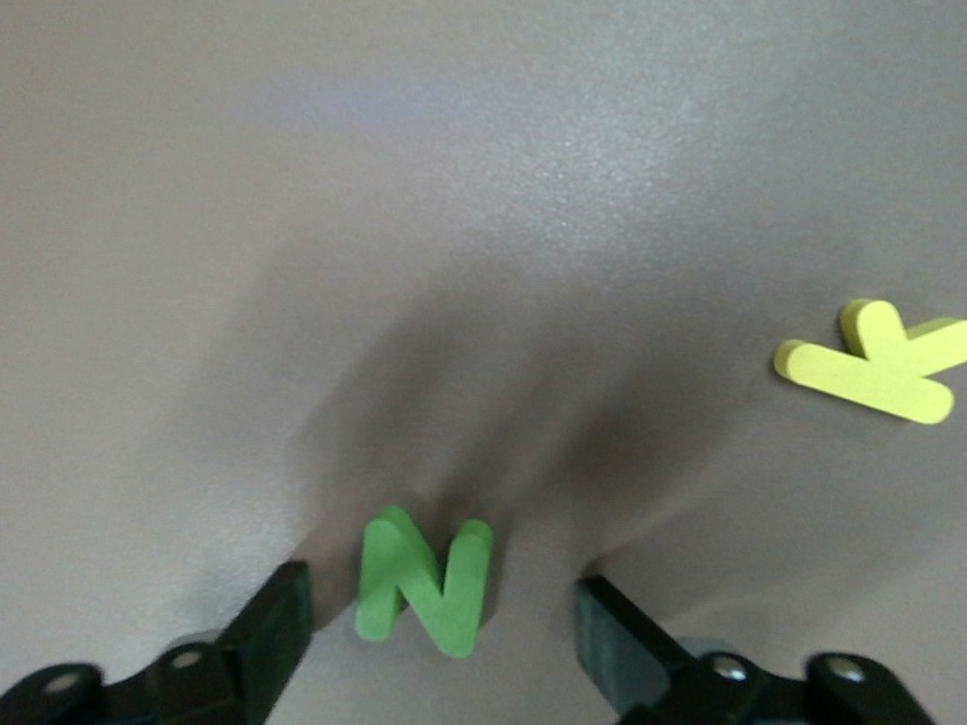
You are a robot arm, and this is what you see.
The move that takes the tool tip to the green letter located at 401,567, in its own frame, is 9 mm to the left, 16 mm up and 26 mm back.
